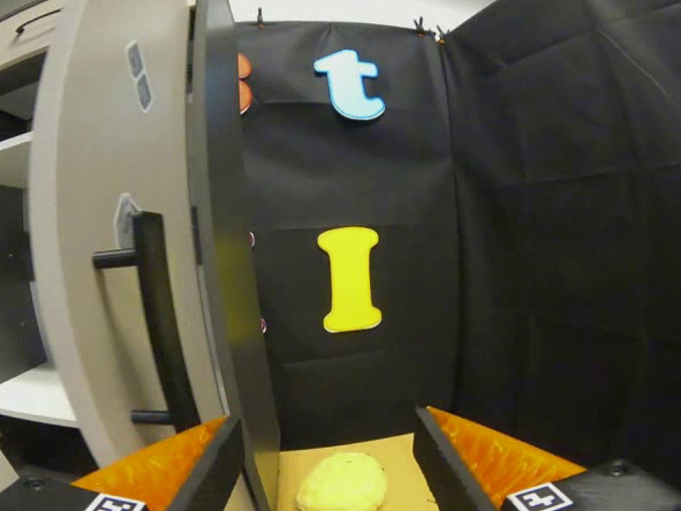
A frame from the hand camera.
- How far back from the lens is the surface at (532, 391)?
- about 85.6 cm
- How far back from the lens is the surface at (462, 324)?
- about 108.9 cm
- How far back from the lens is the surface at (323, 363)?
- about 99.5 cm
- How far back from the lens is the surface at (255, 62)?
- about 93.9 cm
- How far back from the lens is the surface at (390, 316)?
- about 104.8 cm
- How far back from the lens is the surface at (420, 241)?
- about 106.5 cm
